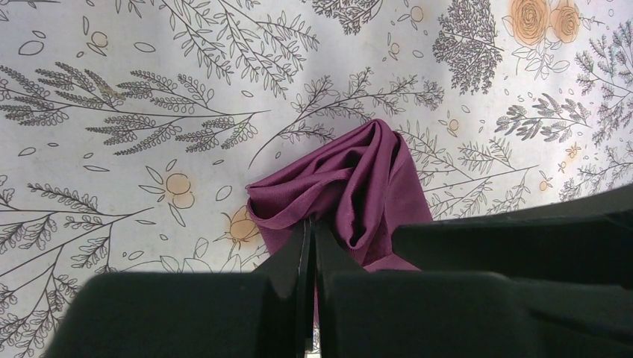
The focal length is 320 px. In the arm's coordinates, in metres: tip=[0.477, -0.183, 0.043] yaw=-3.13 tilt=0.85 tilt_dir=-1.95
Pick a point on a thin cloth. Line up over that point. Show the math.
Thin cloth: at (350, 184)
Going straight down, the gripper lands at: (293, 212)
Gap right in the picture ≈ 0.016 m
Gap up in the picture ≈ 0.018 m
Picture right, in the arm's axes = (cos(yaw), sin(yaw)) = (cos(-3.13), sin(-3.13)) = (-1.000, -0.012)
Picture up, in the arm's axes = (-sin(yaw), cos(yaw)) = (0.012, -1.000)
Move = gap right * picture right + gap up * picture up = 0.016 * (-1.000, -0.012) + 0.018 * (0.012, -1.000) = (-0.016, -0.018) m
New position = tip + move = (0.477, -0.183) + (-0.016, -0.018) = (0.461, -0.201) m
Distance to move = sqrt((-0.016)^2 + (-0.018)^2) = 0.024 m
Lined up already (within 0.02 m)? 0.024 >= 0.02, so no
